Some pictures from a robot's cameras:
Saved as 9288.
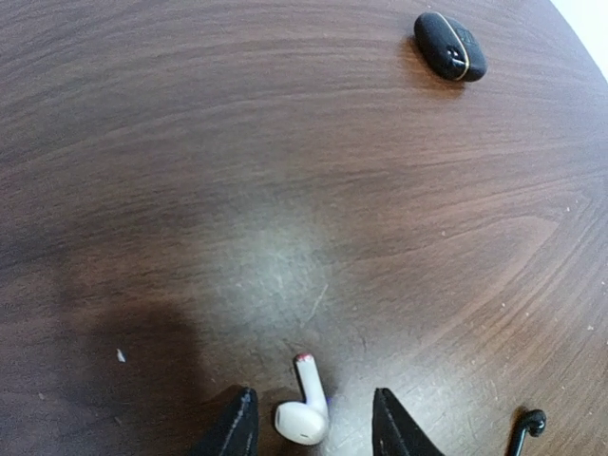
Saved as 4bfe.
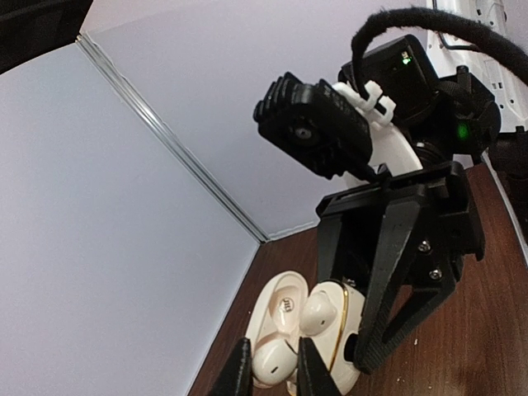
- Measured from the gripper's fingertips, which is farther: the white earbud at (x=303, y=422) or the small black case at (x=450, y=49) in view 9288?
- The small black case
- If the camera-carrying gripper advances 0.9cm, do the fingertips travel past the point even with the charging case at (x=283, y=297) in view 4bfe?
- Nope
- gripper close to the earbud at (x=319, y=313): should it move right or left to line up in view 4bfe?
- Right
